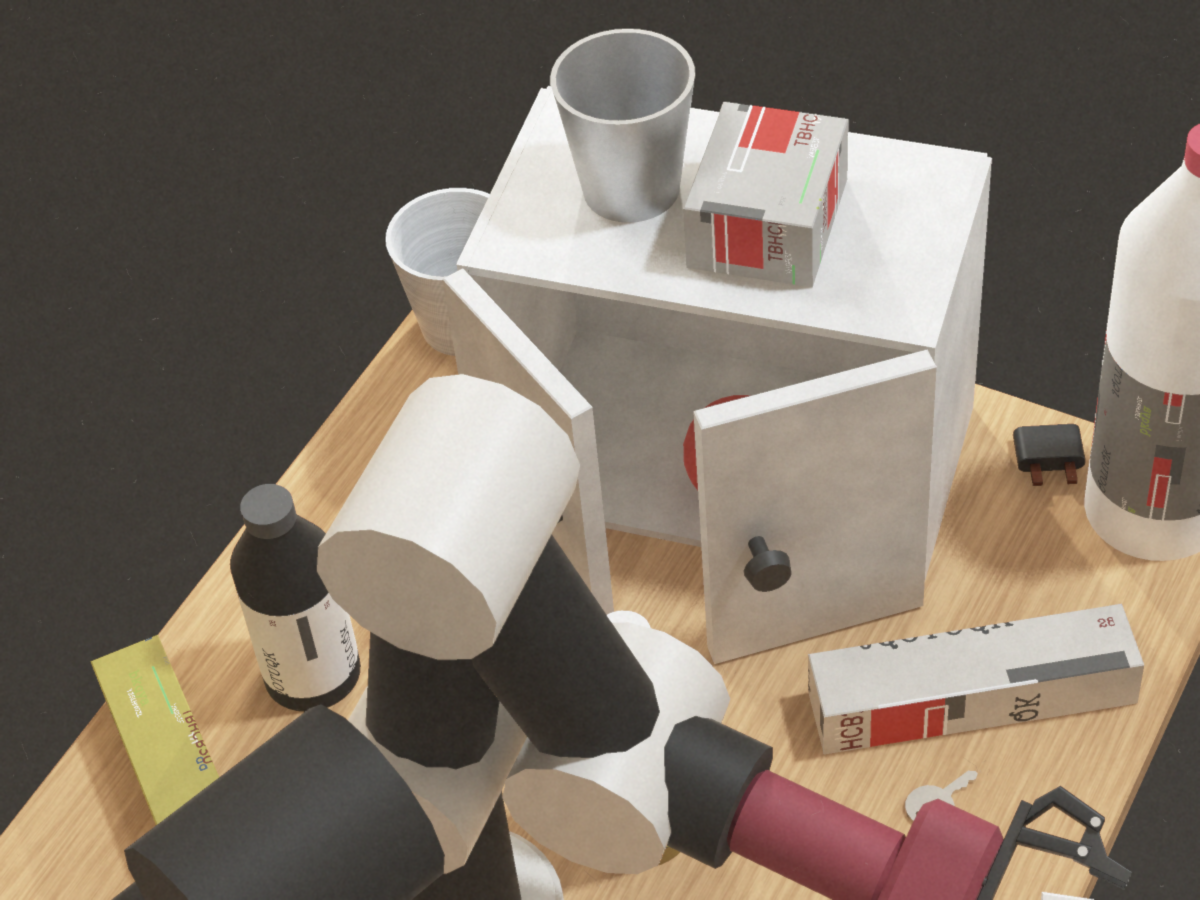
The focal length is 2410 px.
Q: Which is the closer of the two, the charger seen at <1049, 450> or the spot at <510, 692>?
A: spot at <510, 692>
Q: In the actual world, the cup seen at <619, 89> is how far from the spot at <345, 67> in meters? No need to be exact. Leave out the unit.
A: 1.9
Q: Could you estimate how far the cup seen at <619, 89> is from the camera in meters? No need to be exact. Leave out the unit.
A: 1.4
